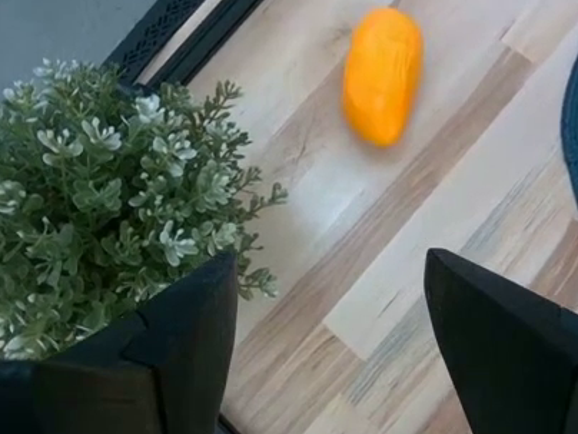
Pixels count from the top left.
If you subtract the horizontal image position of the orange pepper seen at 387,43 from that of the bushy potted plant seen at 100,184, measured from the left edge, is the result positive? no
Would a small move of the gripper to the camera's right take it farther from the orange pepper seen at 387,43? no
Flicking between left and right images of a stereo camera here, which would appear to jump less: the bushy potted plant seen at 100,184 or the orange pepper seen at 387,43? the orange pepper
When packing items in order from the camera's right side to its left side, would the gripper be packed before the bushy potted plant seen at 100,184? yes
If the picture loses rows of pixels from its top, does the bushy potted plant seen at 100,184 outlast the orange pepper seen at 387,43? yes
